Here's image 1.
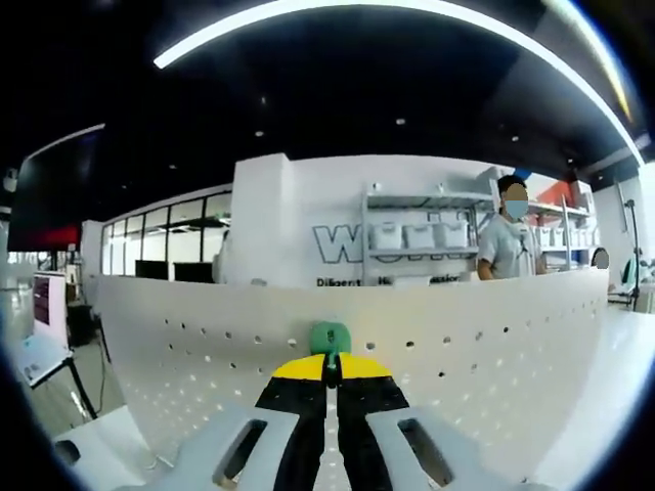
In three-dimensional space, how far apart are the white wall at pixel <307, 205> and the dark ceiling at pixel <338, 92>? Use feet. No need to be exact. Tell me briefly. Just about 5 feet.
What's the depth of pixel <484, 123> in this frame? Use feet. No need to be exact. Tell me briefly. The depth is 6 feet.
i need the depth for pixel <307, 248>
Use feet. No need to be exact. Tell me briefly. Close to 9 feet.
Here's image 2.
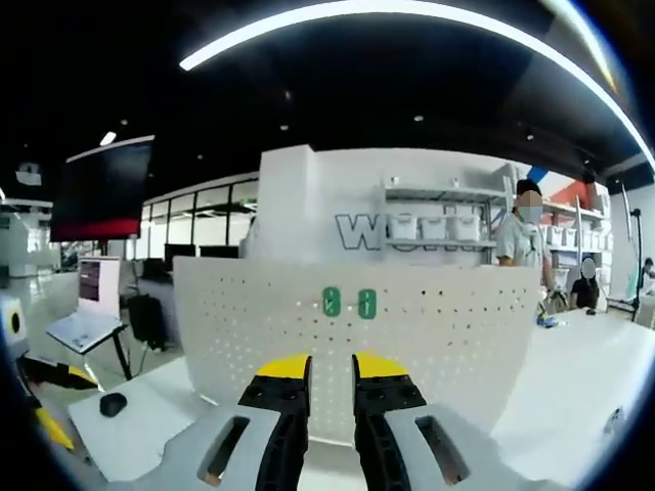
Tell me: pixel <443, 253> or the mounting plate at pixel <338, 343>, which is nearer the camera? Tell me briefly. The mounting plate at pixel <338, 343> is nearer.
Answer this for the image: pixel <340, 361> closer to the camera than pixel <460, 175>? yes
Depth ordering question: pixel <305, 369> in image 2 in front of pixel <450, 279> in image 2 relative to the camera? yes
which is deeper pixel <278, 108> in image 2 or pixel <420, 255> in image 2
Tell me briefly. My answer is pixel <420, 255> in image 2.
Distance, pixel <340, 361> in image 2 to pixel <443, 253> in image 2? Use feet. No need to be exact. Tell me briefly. I get 9 feet.
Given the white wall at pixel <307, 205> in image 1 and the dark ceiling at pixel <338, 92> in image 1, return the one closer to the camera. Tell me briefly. The dark ceiling is closer to the camera.
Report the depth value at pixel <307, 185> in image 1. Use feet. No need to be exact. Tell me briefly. Looks like 9 feet.
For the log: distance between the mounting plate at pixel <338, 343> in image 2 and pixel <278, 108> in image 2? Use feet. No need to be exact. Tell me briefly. That's roughly 8 feet.
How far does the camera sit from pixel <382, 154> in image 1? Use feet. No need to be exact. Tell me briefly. It's 9 feet away.
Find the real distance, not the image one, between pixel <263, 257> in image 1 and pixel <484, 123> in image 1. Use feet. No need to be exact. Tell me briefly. Estimated: 10 feet.
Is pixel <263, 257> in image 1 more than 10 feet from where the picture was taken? no
